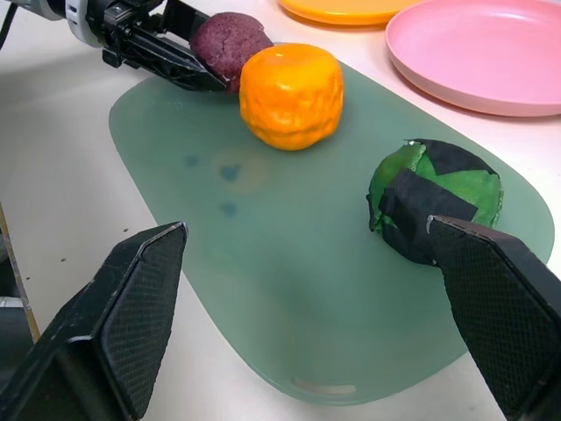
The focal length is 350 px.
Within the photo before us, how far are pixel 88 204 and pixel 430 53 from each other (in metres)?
0.317

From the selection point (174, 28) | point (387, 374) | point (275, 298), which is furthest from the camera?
point (174, 28)

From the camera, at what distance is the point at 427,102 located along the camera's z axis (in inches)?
10.96

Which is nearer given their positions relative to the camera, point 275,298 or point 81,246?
point 275,298

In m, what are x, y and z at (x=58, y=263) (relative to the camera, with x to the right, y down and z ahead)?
(-0.124, 0.031, 0.197)

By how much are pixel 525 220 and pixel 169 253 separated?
0.200 metres

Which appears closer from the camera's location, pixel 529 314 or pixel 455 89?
pixel 529 314

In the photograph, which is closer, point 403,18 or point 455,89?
point 455,89

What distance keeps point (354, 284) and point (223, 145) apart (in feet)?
0.456

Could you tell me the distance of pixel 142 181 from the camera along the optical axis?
23.4 cm

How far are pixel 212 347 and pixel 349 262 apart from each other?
8.0 centimetres

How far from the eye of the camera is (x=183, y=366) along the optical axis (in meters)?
0.155

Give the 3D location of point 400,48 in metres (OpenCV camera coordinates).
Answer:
(0.118, -0.152, 0.325)

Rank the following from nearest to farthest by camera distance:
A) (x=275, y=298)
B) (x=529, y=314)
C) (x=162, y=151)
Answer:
(x=529, y=314)
(x=275, y=298)
(x=162, y=151)

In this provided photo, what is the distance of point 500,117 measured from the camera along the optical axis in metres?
0.261

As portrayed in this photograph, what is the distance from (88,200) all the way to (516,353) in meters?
0.236

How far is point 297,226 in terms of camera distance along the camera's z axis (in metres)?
0.201

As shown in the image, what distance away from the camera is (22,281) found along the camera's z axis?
0.190m

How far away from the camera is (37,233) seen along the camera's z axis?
8.33 inches

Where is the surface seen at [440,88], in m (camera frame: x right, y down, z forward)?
(0.126, -0.093, 0.264)

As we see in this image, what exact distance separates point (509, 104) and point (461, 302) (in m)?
0.229

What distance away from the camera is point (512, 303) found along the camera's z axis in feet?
0.217

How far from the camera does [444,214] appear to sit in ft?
0.478
